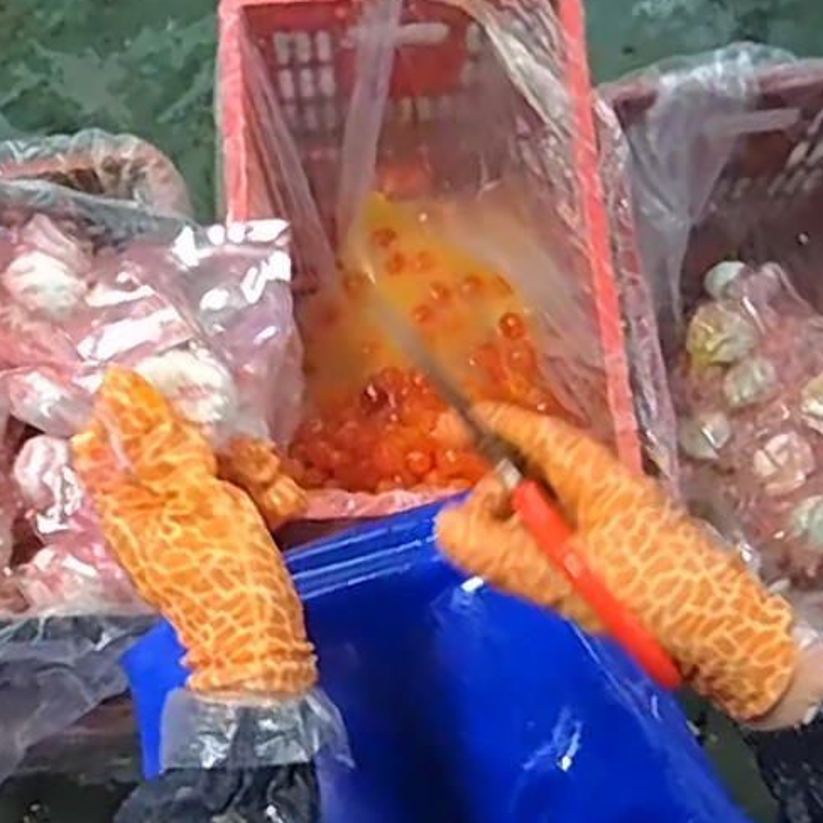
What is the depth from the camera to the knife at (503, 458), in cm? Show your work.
Opposite edges: (367, 282), (671, 687)
Actual size across the line of sight ≈ 20.9 cm
Size in the image = √((671 - 367)² + (687 - 282)²) = 506 px
Focal length ≈ 980 px
Depth = focal length · actual size / size in the image = 980 · 20.9 / 506 = 40.5 cm
